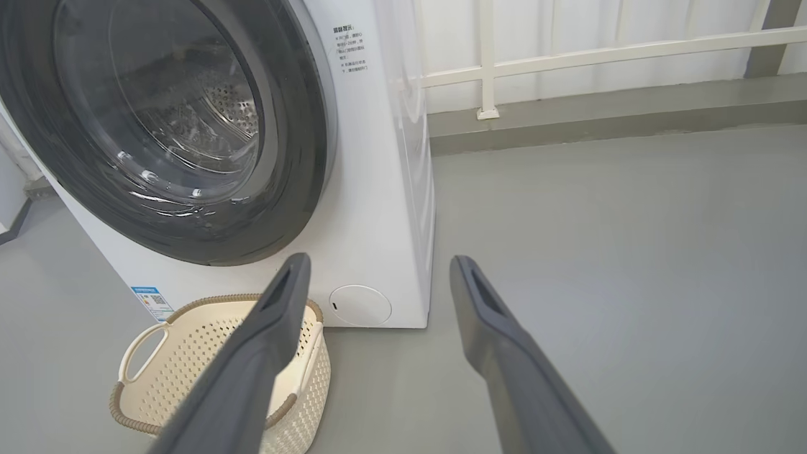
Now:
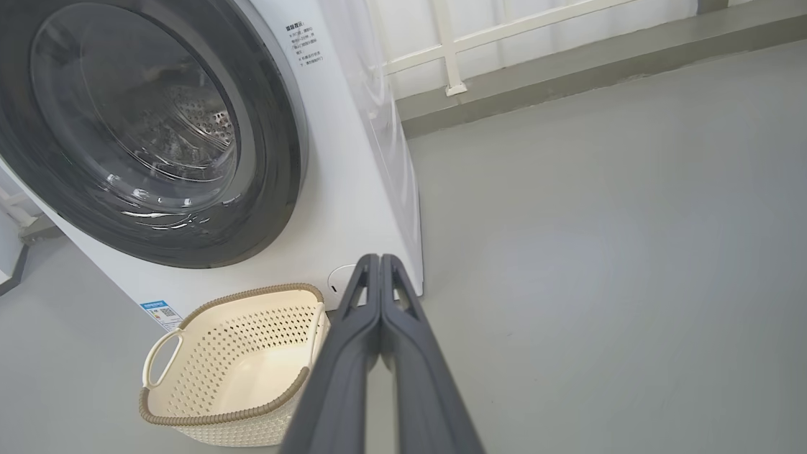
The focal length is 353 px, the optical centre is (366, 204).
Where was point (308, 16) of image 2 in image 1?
[360, 21]
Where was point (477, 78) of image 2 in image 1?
[511, 105]
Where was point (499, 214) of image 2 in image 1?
[517, 252]
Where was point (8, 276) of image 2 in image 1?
[5, 229]
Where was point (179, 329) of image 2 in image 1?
[166, 323]
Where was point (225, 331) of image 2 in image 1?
[214, 331]
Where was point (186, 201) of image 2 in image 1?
[195, 192]
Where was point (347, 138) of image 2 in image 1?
[377, 154]
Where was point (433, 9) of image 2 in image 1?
[477, 30]
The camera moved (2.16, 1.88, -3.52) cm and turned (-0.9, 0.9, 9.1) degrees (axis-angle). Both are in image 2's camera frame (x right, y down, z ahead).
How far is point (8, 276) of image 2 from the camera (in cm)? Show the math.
Same point in image 1: (5, 229)
Lens distortion: too large to triangulate
Depth ≈ 132.7 cm
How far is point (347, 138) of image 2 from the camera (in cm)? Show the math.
Same point in image 1: (377, 154)
Lens distortion: small
Without the rotation = (377, 154) rotated by (0.9, -0.9, -9.1) degrees = (363, 148)
Disparity in x = 363 − 347 = 16 px
Pixels from centre = 363 − 366 = -3 px
Depth = (focal length × move right − pixels from centre × move ahead) ÷ disparity = (353 × 2.16 − (-3) × (-3.52)) ÷ 16 = (762.48 − 10.56) ÷ 16 = 751.92 ÷ 16 = 47.0 cm
